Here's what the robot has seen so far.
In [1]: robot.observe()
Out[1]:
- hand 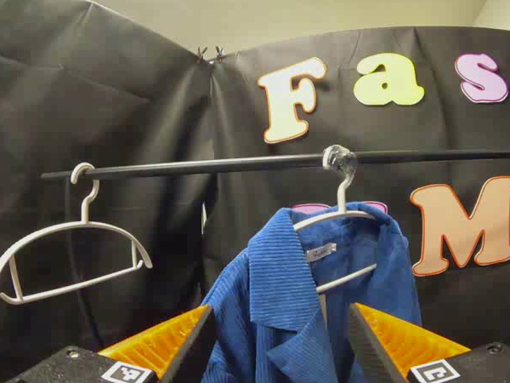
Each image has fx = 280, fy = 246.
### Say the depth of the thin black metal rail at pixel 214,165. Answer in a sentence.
The thin black metal rail at pixel 214,165 sits about 32.0cm away.

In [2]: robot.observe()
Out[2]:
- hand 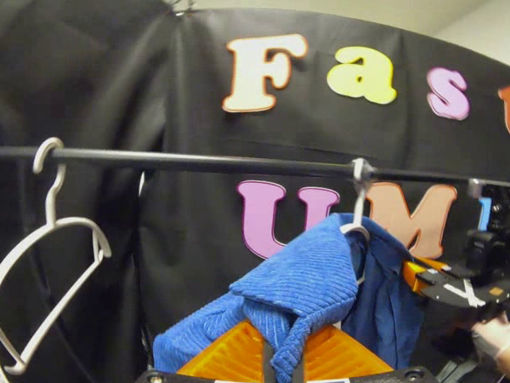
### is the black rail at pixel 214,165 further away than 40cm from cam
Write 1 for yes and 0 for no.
0

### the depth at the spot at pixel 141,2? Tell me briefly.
58.8cm, roughly.

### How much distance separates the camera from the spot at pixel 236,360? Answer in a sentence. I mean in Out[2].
The spot at pixel 236,360 sits about 8.9cm away.

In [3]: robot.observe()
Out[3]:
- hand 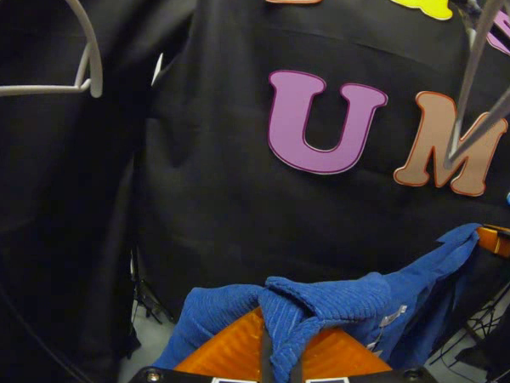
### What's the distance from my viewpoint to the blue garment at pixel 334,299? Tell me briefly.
Close to 11.2cm.

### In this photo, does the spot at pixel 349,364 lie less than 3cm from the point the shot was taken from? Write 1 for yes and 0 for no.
0

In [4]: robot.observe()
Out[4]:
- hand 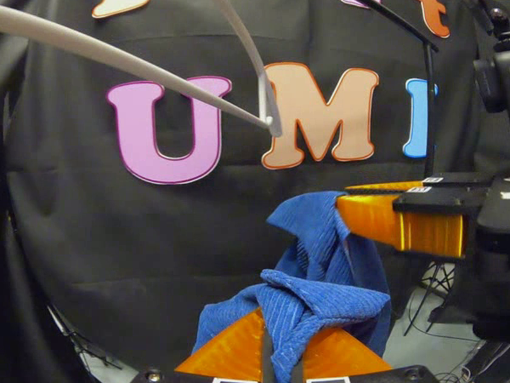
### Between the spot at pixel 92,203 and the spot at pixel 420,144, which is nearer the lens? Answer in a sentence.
The spot at pixel 92,203 is the nearer one.

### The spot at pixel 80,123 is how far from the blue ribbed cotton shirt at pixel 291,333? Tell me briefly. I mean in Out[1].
Just about 70.1cm.

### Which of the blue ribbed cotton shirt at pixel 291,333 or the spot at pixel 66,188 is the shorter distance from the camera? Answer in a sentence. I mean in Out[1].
The blue ribbed cotton shirt at pixel 291,333 sits closer.

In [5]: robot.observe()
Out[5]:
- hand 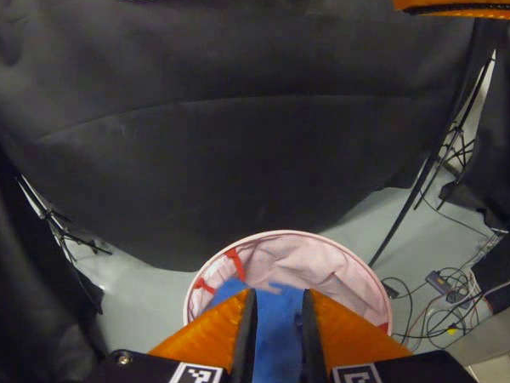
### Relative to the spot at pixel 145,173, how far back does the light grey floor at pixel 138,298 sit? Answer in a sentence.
It's 40.6cm farther away.

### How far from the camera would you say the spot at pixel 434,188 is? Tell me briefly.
102.9cm or so.

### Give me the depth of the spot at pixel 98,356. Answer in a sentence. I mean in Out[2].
It's 57.6cm away.

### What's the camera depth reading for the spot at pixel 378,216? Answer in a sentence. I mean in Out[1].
I'd estimate 32.7cm.

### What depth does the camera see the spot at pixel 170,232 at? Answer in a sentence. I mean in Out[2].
The spot at pixel 170,232 sits about 83.1cm away.

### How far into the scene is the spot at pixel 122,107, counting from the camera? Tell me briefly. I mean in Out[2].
Approximately 65.5cm.

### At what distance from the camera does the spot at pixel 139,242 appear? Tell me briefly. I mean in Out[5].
Estimated at 79.6cm.

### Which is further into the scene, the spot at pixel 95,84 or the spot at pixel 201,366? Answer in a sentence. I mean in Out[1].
The spot at pixel 95,84 is deeper.

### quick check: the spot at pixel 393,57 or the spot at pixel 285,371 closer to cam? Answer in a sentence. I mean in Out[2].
The closer one is the spot at pixel 285,371.

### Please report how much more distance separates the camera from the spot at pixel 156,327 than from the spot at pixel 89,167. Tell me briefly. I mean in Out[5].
Roughly 38.3cm.

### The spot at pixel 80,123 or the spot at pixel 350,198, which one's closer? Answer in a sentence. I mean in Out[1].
That's the spot at pixel 80,123.

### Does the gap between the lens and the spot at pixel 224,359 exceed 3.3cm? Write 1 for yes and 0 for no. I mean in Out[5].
1

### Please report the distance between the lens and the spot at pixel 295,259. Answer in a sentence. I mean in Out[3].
It's 75.9cm away.

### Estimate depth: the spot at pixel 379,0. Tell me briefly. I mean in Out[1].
About 125.1cm.

